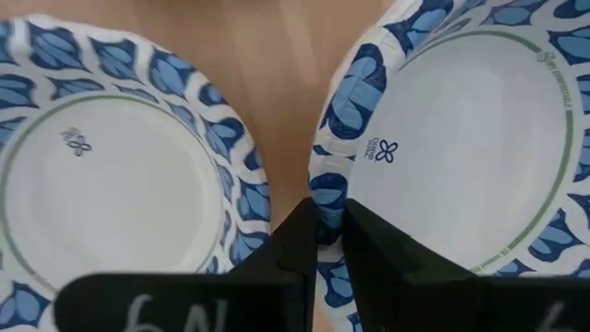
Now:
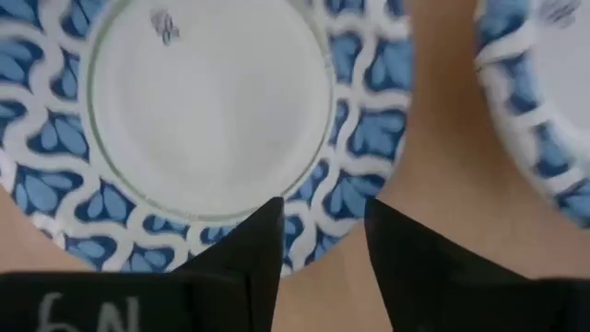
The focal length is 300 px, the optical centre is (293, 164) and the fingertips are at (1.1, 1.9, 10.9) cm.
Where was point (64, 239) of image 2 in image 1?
out of view
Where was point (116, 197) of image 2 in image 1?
[30, 298]
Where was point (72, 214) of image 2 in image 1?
out of view
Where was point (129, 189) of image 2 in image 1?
[43, 286]
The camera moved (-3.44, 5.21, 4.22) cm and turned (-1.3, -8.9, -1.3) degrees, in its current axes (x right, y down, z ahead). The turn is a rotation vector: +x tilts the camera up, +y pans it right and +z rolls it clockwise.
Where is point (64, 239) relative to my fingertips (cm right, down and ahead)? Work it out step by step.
In image 1: out of view, so can't triangulate
Depth by eye ≈ 12.9 cm
Right of the camera ≈ -10.0 cm
Down from the camera ≈ 3.3 cm
Offset = (right, down, depth) - fingertips = (-10.0, 3.3, 12.9) - (1.1, 1.9, 10.9) = (-11.1, 1.4, 2.0) cm
Between the fingers? no
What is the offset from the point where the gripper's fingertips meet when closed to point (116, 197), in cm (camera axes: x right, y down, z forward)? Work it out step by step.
In image 1: (30, 298)
Lens distortion: small
Corrected for the turn = (30, 298) rotated by (1.3, 8.9, 1.3) degrees = (102, 271)
Parallax in y = 271 - 197 = 74 px
Pixels from centre = 271 - 164 = 107 px
Depth = (focal length * move down - pixels from centre * move ahead) / parallax = (300 * 5.21 - 107 * 4.22) / 74 = (1563 - 451.54) / 74 = 1111.46 / 74 = 15.0 cm
Right of the camera ≈ -9.0 cm
Down from the camera ≈ 1.7 cm
Offset = (right, down, depth) - fingertips = (-9.0, 1.7, 15.0) - (1.1, 1.9, 10.9) = (-10.1, -0.2, 4.1) cm
Between the fingers? no
